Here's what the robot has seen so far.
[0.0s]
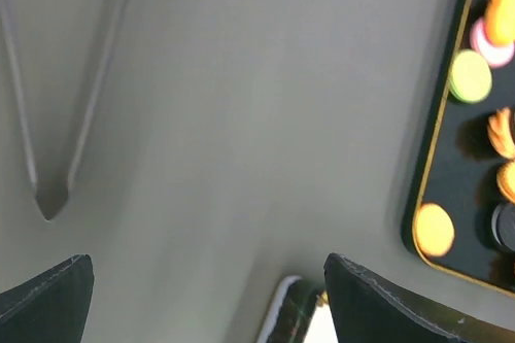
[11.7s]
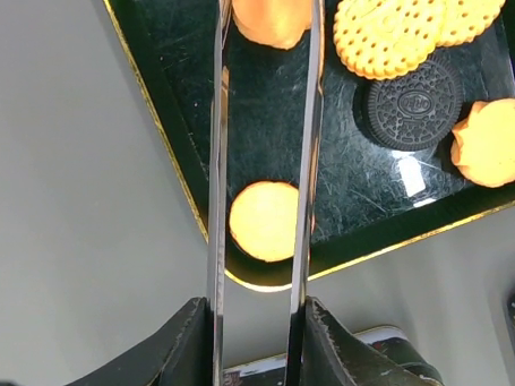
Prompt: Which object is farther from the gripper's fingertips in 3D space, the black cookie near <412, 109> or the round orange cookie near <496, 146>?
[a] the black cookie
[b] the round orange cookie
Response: [b]

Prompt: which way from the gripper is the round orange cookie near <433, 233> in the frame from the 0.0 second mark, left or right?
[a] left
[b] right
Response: [b]

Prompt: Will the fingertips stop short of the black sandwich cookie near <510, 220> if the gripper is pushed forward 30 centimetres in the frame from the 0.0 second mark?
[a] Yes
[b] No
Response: [b]

